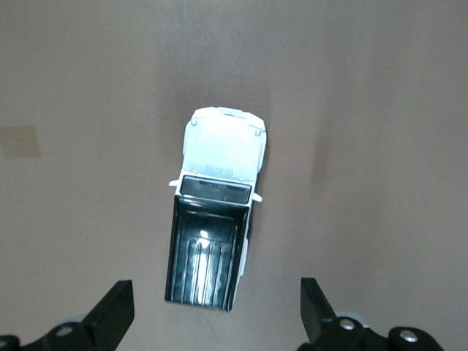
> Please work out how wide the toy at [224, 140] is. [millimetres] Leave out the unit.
44
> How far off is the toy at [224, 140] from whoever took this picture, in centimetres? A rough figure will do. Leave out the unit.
17
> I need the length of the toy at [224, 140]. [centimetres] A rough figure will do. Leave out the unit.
12
